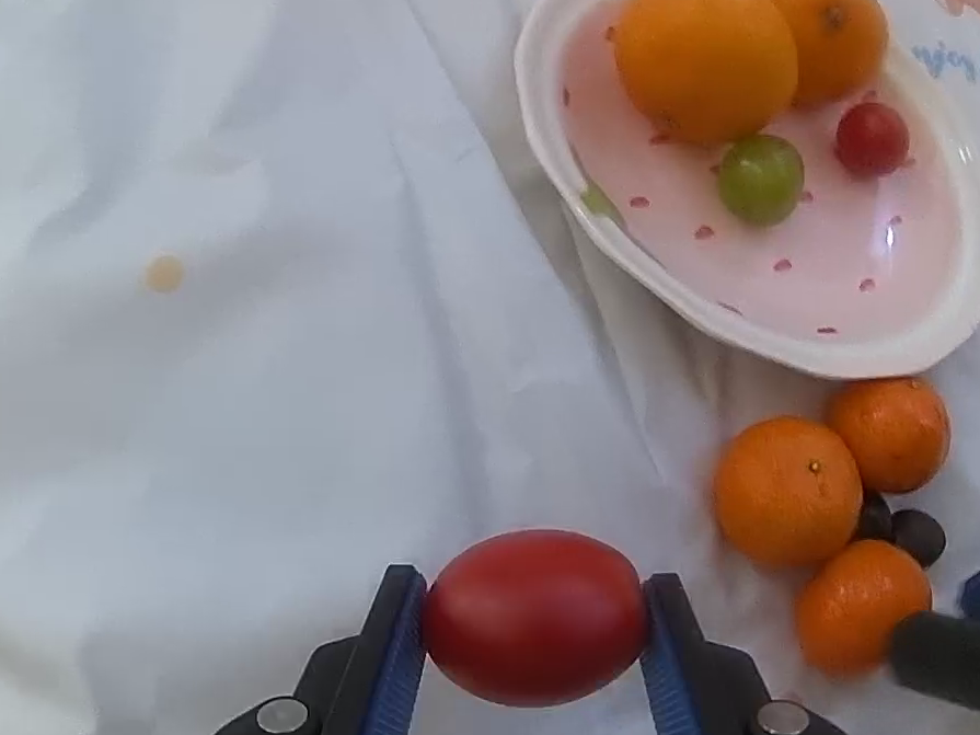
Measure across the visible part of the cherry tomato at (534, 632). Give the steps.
Physical span ≈ 3.0 cm
Endpoints: (534, 529), (534, 705)
Span in the image = 705 − 529 = 176 px
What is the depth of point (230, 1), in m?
0.188
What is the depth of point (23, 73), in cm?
16.7
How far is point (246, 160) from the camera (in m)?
0.175
